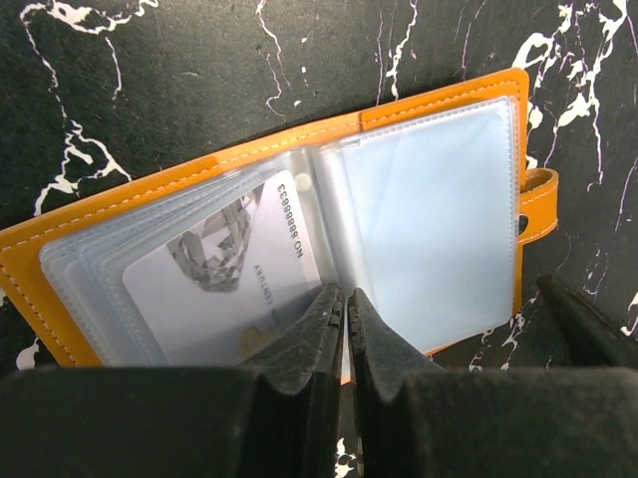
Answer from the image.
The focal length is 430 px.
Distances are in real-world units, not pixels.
How far is pixel x=153, y=381 away from pixel x=286, y=89?
=> 103 millimeters.
please estimate depth for pixel x=376, y=142
=> 122 millimeters.
Need the farther of pixel x=41, y=231 and pixel x=153, y=381 from the camera.
=> Pixel x=41, y=231.
How far away does pixel x=22, y=171 sit from the point where this was shot?
=> 105 millimeters.
Could you estimate how far pixel x=166, y=20 is from the camera?
=> 105 millimeters.
depth from camera for pixel x=261, y=286
=> 127 millimeters.
what is distance of pixel x=286, y=89 to the camera
=> 122 millimeters.
